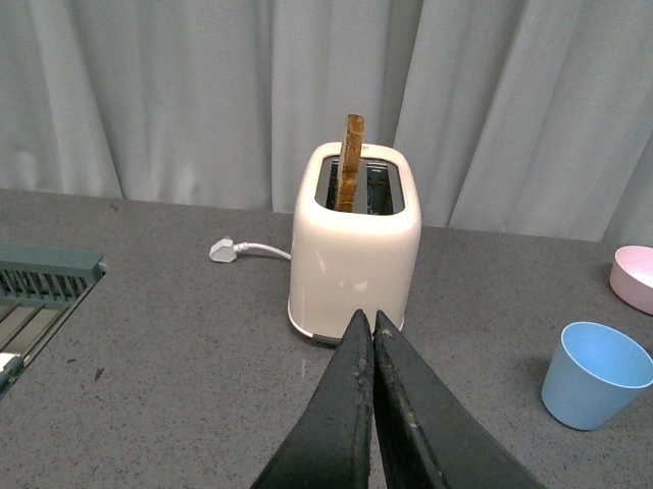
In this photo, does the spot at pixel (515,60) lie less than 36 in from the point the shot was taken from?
Yes.

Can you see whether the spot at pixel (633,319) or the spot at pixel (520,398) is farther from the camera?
spot at pixel (633,319)

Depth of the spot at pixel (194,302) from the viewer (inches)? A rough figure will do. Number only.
20

